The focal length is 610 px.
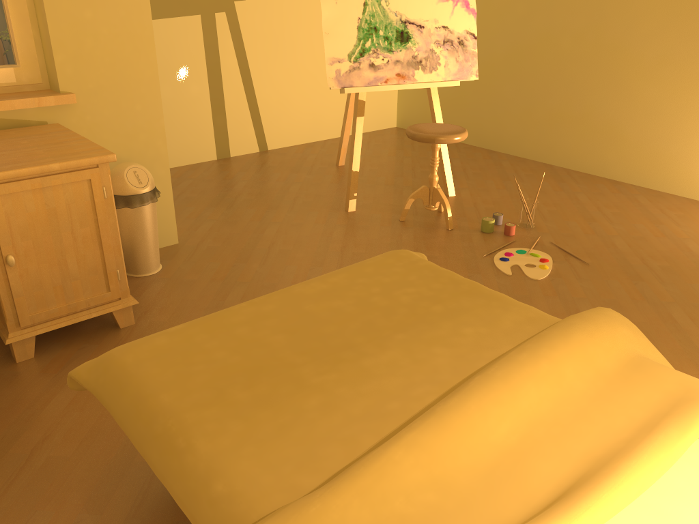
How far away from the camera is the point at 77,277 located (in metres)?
2.28

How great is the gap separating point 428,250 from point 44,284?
1.84 m

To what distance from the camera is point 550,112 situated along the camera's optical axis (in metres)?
4.68

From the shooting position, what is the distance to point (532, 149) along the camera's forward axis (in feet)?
16.1

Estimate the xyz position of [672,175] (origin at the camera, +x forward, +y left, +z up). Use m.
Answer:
(4.11, -2.19, 0.59)

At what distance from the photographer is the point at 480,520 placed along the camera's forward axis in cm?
108

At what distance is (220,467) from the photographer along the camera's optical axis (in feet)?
3.90

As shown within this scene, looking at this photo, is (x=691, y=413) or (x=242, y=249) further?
(x=242, y=249)

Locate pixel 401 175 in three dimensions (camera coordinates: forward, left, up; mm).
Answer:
(4503, -388, 647)

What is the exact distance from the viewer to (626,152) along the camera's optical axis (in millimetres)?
4312

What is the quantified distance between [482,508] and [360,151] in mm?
2843

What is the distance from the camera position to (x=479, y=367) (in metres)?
1.50

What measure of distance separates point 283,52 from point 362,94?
1587mm

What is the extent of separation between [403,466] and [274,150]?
4275mm

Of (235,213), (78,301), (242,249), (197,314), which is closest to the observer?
(78,301)

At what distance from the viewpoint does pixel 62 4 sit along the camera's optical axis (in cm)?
256

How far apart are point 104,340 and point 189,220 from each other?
1.34 meters

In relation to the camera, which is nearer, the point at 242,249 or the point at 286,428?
the point at 286,428

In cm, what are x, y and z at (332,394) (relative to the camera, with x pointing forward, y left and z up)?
(140, 4, -31)

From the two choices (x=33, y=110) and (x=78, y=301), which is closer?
(x=78, y=301)

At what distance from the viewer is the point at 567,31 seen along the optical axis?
4.41m

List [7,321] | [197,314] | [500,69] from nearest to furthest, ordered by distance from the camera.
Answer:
[7,321]
[197,314]
[500,69]

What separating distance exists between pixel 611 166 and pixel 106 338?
12.0 feet
